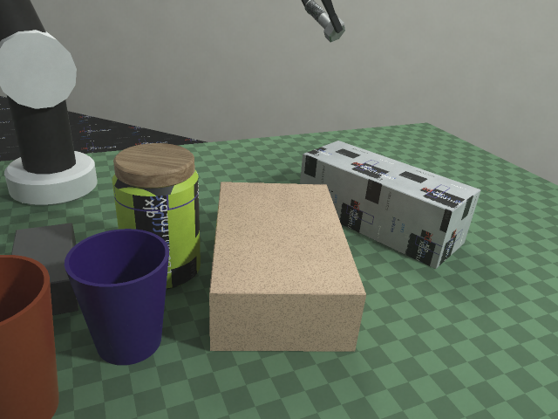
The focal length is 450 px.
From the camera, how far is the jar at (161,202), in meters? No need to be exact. about 0.39 m
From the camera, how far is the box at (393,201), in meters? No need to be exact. about 0.50 m
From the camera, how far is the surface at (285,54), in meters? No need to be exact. about 2.83 m
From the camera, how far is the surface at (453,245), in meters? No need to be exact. about 0.52 m
